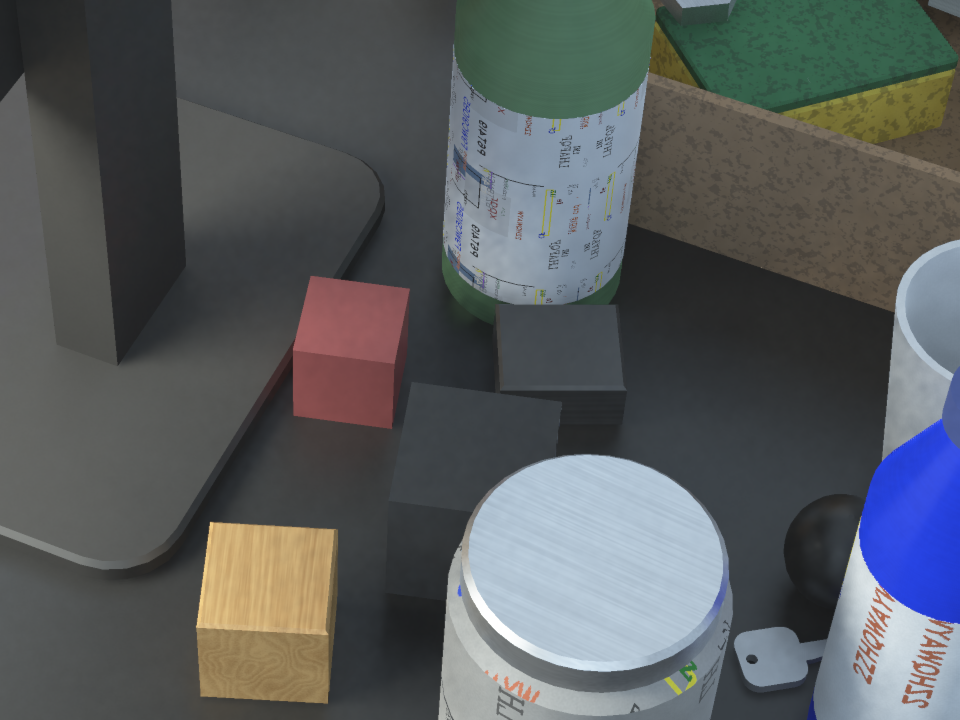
In this photo, of the jar at (x=586, y=598) and the key at (x=774, y=658), the more distant one is the key.
Along the camera's viewing axis, the block at (x=562, y=358) is 36 in out.
The image puts the point at (x=467, y=662) at a depth of 29 in.
Checking the point at (x=855, y=574) against the point at (x=533, y=237), the one with less depth is the point at (x=855, y=574).
The extra depth of the point at (x=811, y=283) over the point at (x=74, y=162) is 5 in.
Measured from the camera, the point at (x=157, y=192) is 35 in away.
The distance of the key at (x=774, y=658) from the block at (x=562, y=358) is about 5 in.
The distance between the lens and the point at (x=813, y=248) is 37 in.
